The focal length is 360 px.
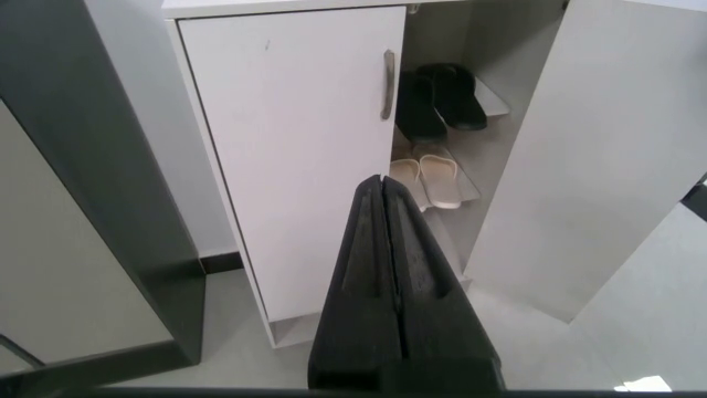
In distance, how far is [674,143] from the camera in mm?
588

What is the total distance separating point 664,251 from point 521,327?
25.35 inches

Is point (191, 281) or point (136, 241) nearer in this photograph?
point (136, 241)

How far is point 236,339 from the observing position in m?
0.990

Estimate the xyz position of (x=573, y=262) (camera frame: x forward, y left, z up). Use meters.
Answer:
(0.806, -0.498, -0.130)

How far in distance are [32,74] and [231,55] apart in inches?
10.27

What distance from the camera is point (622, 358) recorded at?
100.1 centimetres

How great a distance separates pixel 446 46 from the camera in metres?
0.802

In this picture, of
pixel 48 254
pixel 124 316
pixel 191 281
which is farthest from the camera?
pixel 191 281

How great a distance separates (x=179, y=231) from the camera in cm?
94.9

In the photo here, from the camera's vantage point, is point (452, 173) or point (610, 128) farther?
point (452, 173)

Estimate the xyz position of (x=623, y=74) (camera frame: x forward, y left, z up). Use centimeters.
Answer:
(56.0, -42.5, 20.3)

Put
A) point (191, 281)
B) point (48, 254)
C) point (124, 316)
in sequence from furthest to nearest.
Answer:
point (191, 281) → point (124, 316) → point (48, 254)

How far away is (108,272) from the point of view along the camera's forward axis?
639 millimetres

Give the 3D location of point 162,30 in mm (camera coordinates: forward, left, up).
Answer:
(659, 346, 320)

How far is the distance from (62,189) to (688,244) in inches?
69.31

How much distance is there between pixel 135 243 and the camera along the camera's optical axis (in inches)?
27.00

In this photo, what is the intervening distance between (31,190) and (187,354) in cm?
53.7

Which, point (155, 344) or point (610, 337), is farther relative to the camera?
point (610, 337)

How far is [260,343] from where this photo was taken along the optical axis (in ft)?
3.232

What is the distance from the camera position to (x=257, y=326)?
1.015 m

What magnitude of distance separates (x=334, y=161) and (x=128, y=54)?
0.453 meters

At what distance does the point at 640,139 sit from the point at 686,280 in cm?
89.6
